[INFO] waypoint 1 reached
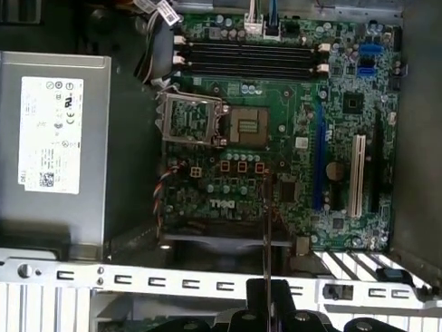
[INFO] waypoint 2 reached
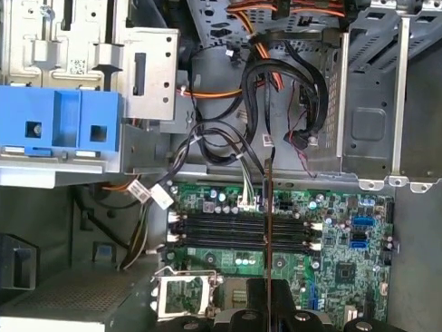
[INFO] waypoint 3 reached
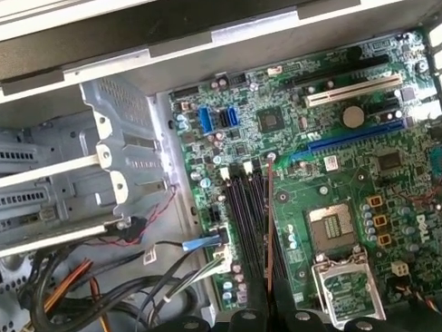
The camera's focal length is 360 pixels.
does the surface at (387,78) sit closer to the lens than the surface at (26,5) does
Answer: no
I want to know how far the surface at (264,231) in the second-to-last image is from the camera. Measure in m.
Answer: It's about 0.37m away.
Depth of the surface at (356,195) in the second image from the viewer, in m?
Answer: I'd estimate 0.37m.
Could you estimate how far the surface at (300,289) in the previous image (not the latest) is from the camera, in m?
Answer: Roughly 0.37m.
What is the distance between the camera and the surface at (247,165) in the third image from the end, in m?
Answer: Its depth is about 0.38m.
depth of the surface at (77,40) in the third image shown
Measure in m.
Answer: I'd estimate 0.18m.
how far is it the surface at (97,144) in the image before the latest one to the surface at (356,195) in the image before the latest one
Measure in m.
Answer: Around 0.27m.
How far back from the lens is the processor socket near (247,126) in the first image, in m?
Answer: I'd estimate 0.38m.
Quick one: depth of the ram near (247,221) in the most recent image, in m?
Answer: Around 0.32m.
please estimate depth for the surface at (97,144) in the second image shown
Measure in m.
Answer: Roughly 0.24m.
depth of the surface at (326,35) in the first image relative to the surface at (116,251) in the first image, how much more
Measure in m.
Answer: Close to 0.11m.
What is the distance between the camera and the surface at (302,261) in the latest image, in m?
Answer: Its depth is about 0.33m.
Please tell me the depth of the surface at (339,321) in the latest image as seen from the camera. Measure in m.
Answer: Approximately 0.32m.
